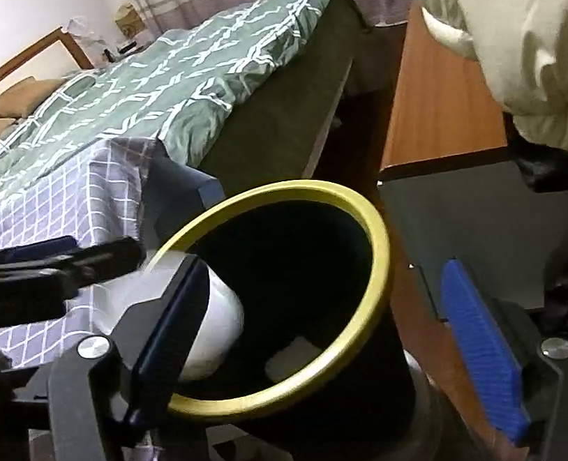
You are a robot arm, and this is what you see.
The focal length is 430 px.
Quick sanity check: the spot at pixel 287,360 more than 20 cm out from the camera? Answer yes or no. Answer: Yes.
